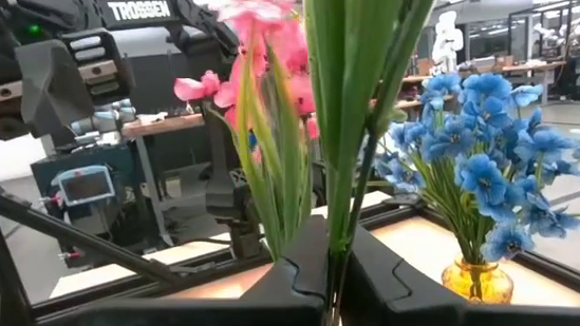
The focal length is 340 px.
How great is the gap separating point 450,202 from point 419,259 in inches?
10.07

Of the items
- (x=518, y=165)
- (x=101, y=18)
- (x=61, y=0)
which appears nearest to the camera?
(x=518, y=165)

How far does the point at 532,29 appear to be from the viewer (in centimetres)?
392.8

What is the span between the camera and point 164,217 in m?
2.807

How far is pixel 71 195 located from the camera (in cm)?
234.4

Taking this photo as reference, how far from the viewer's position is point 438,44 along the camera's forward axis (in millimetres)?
3325

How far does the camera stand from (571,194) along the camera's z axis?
2525mm

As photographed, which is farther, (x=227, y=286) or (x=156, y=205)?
(x=156, y=205)

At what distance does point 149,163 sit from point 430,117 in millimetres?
2519

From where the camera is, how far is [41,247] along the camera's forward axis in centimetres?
299.0

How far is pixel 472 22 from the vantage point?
13.049 ft

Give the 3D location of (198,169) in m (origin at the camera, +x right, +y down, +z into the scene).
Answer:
(-0.823, 0.058, 3.097)

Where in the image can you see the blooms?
(268, 30)

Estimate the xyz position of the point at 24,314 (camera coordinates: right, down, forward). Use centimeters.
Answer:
(-39.7, 22.8, 51.6)

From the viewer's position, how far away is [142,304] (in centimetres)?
3.5

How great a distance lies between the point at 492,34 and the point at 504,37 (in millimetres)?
151

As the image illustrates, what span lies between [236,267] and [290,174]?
48.6cm

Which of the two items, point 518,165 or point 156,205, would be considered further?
point 156,205
